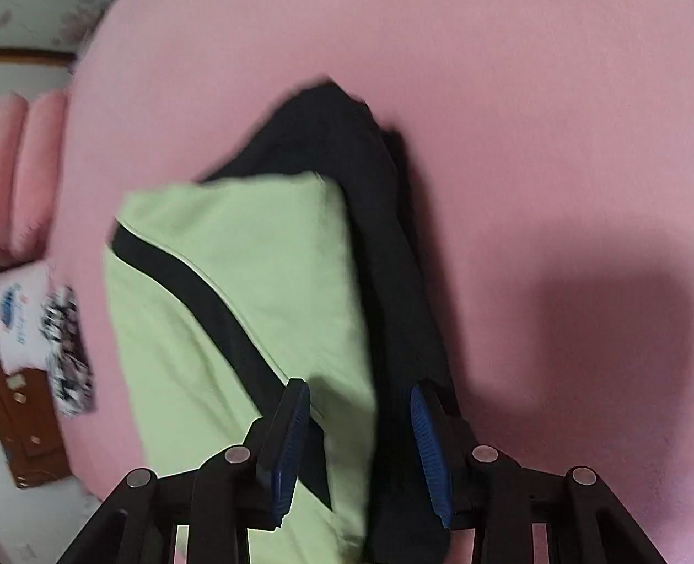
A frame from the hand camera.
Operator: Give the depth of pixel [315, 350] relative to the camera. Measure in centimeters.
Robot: 14.9 cm
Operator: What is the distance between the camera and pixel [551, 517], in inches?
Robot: 2.3 in
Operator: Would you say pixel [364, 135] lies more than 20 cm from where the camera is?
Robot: no
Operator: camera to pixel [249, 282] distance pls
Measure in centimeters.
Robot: 16.8 cm
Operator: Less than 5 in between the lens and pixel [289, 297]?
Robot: no
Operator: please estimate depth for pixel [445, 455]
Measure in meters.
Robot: 0.080 m
